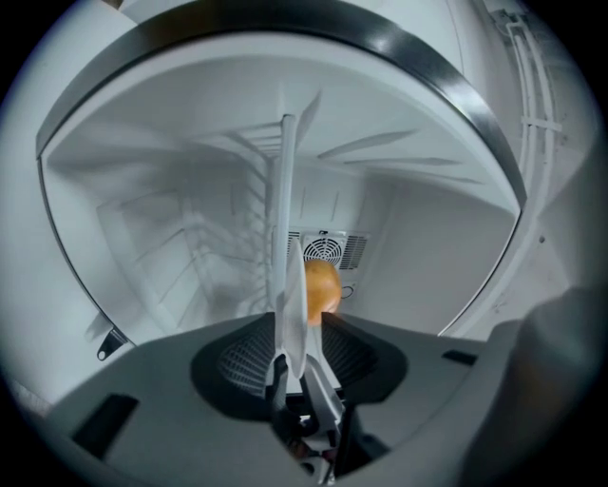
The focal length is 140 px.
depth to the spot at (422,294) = 7.4 in.
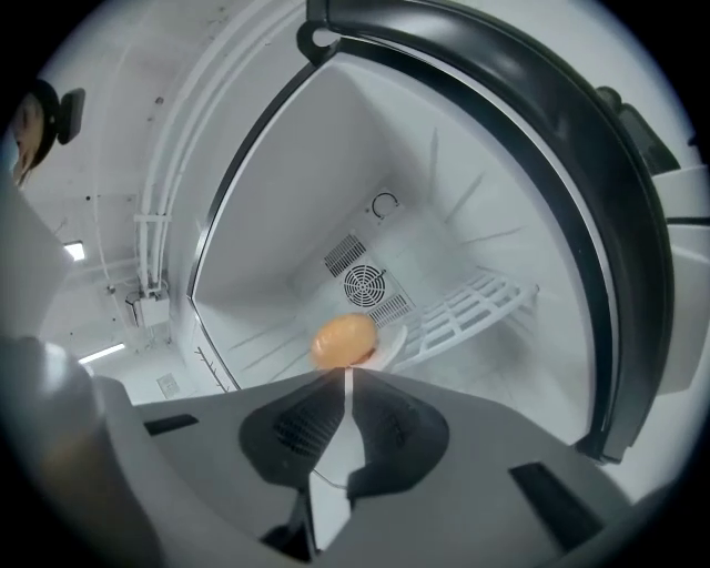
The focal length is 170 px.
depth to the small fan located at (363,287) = 12.5 in.
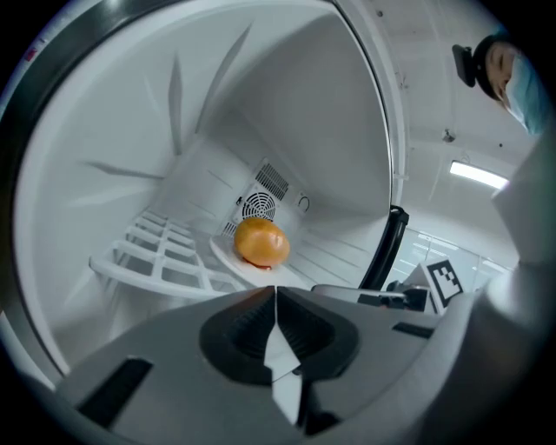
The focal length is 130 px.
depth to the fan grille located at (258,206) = 10.8 in.
